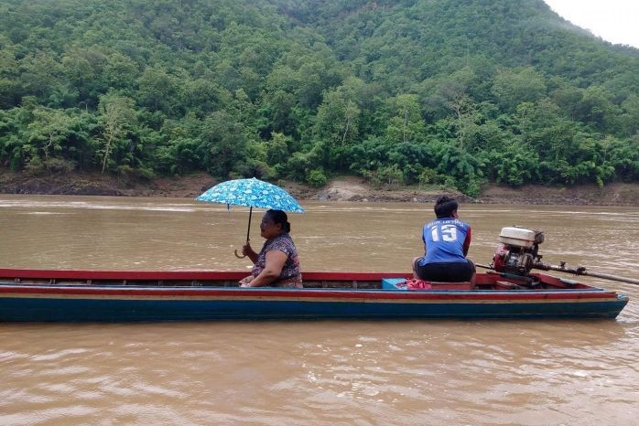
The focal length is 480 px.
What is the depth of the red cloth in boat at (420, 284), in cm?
643.0
